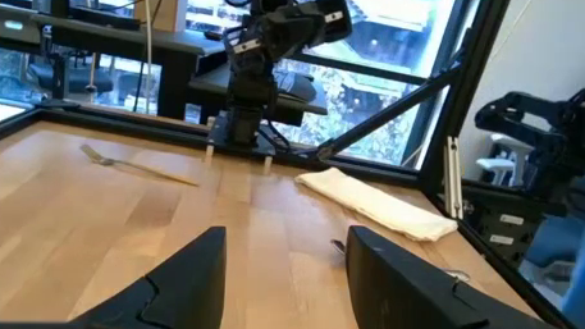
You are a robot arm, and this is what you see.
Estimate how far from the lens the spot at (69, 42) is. It's 0.989 m away.
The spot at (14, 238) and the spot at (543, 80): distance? Best guess: 3.495 m.
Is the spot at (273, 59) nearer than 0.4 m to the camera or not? No
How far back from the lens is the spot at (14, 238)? I'd estimate 0.373 m.
